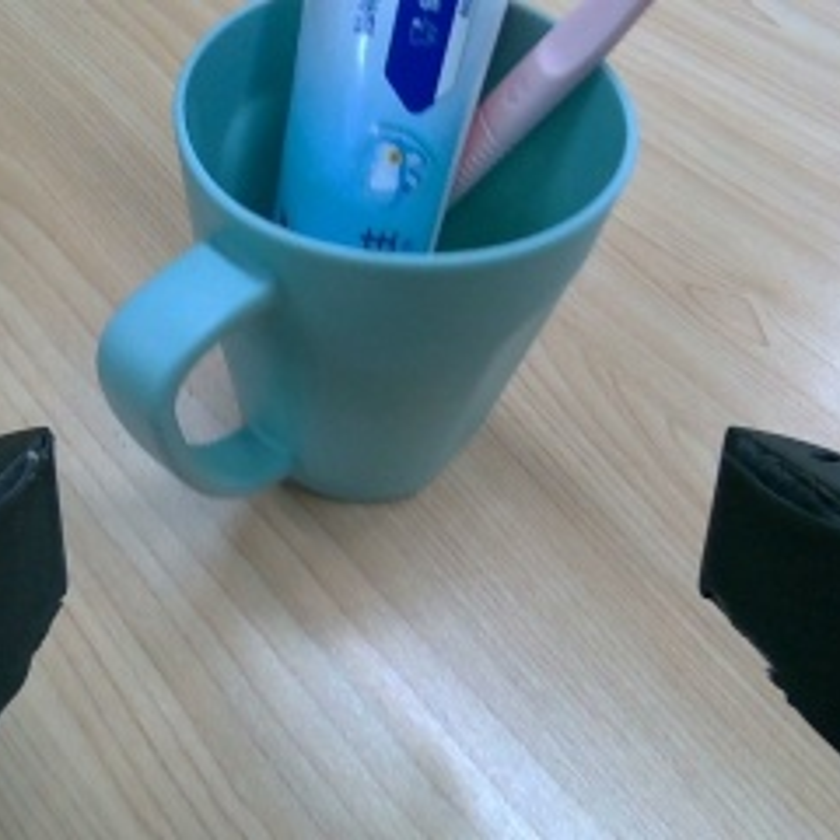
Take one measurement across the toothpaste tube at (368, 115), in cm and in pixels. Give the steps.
Real span ≈ 3.4 cm
Opposite edges: (292, 105), (462, 129)
Span in the image = √((462 - 292)² + (129 - 105)²) = 172 px
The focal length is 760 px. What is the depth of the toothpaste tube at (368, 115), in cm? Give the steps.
Depth = focal length · real span / span in the image = 760 · 3.4 / 172 = 15.0 cm
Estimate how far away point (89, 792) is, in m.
0.169
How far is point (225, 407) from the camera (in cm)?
22.5
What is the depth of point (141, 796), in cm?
16.9
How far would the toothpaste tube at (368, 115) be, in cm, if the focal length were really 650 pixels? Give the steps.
Depth = focal length · real span / span in the image = 650 · 3.4 / 172 = 12.8 cm
